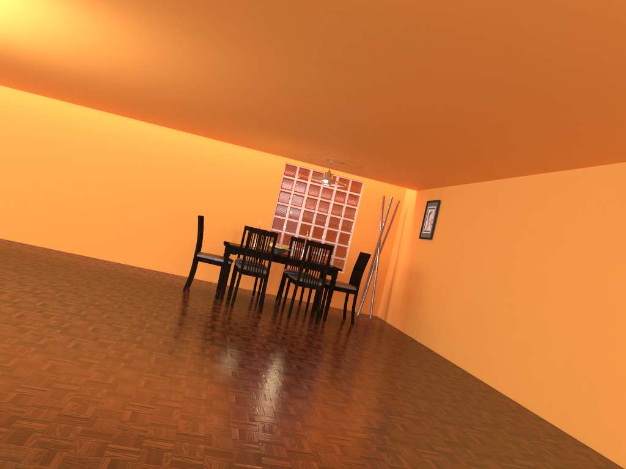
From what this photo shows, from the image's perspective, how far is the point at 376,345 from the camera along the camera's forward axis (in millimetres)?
4958

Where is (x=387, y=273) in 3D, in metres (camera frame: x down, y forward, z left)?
(0.53, 7.27, -1.00)

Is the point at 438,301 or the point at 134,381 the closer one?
the point at 134,381

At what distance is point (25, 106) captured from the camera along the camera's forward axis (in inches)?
254

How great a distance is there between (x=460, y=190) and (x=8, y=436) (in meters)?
4.77

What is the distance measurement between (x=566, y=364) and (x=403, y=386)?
3.42 feet

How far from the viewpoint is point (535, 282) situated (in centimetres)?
399

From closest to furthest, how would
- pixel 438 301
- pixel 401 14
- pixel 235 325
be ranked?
pixel 401 14 → pixel 235 325 → pixel 438 301

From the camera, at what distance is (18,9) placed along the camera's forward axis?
10.1 feet

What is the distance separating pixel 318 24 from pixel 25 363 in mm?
1951

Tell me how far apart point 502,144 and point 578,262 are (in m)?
0.92

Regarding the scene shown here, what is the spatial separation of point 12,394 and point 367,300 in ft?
18.3

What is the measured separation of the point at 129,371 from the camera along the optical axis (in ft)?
8.54

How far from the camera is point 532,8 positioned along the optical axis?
1.78 metres

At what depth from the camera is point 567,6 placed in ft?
5.64

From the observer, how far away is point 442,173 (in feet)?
17.2

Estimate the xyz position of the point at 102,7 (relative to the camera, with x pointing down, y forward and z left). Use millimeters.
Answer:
(-1138, 2709, 1052)

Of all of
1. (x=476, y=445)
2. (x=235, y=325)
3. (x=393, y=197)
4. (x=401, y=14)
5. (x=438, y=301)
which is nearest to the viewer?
(x=401, y=14)

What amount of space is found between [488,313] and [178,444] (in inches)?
129

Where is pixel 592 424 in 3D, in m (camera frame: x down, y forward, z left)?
(1.11, 3.15, -1.62)

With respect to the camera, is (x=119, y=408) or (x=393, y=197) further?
(x=393, y=197)

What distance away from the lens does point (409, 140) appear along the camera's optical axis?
414 cm

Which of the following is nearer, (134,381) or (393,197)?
(134,381)
